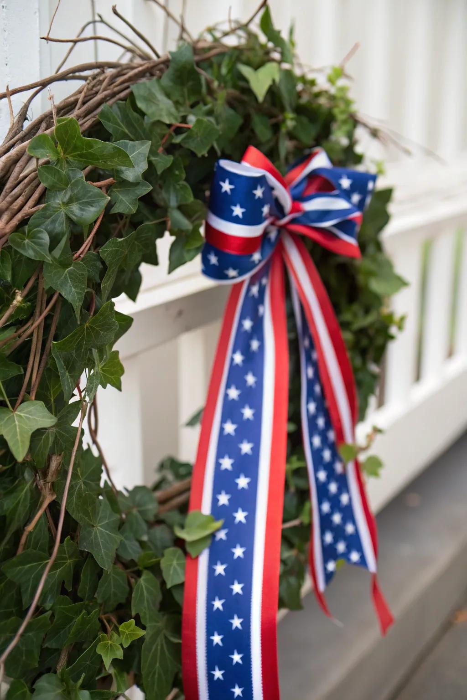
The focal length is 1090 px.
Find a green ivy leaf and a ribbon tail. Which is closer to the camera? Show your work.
Green ivy leaf: pixel (87, 147), depth ≈ 72.0 cm
Ribbon tail: pixel (329, 431), depth ≈ 100.9 cm
Comparison: 72.0 < 100.9
Closer to the camera: green ivy leaf
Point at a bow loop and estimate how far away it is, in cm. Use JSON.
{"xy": [278, 209], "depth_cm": 92.3}
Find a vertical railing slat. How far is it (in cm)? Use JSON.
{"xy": [411, 311], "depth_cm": 149.1}
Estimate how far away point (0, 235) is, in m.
0.717
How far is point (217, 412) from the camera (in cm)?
92.8
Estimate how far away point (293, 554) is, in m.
0.974
